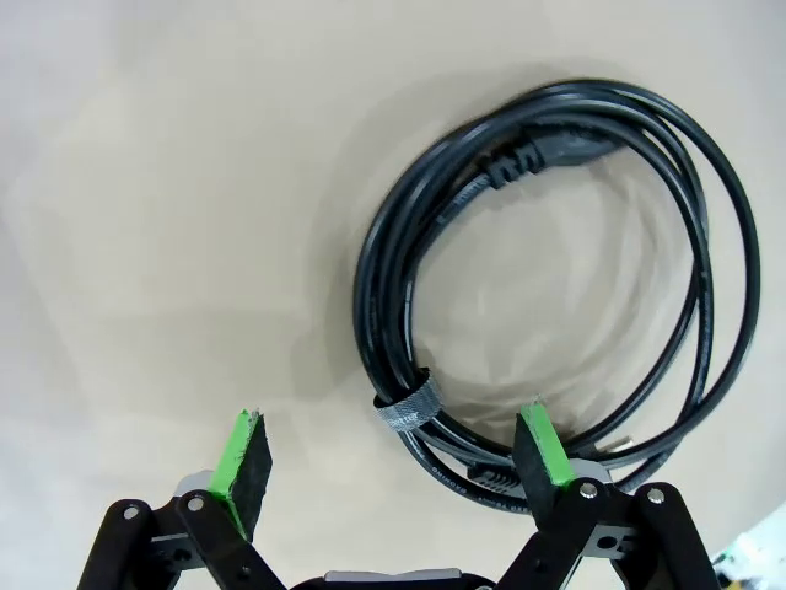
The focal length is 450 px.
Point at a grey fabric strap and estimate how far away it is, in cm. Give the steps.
Position in the image: (408, 414)
Opposite edges: (383, 419), (439, 393)
Span in the image = sqrt((439 - 383)**2 + (419 - 393)**2) = 62 px
Real span ~ 2.1 cm
Distance = focal length * real span / span in the image = 450 * 2.1 / 62 = 15.2 cm
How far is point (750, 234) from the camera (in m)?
0.12
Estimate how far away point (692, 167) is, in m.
0.13
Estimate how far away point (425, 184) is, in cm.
12.5
